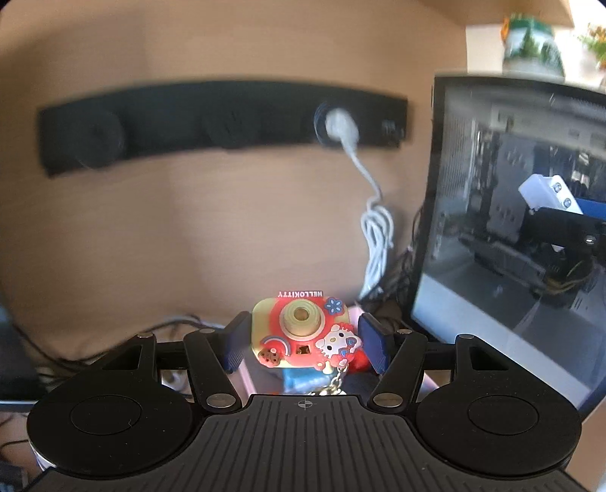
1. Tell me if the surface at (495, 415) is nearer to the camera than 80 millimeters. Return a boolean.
true
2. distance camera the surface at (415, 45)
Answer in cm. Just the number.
35
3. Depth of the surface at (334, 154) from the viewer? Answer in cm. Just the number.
38
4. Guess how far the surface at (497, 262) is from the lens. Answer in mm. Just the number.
305
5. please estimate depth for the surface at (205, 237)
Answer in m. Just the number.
0.34
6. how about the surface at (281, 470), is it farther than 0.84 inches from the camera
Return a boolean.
true
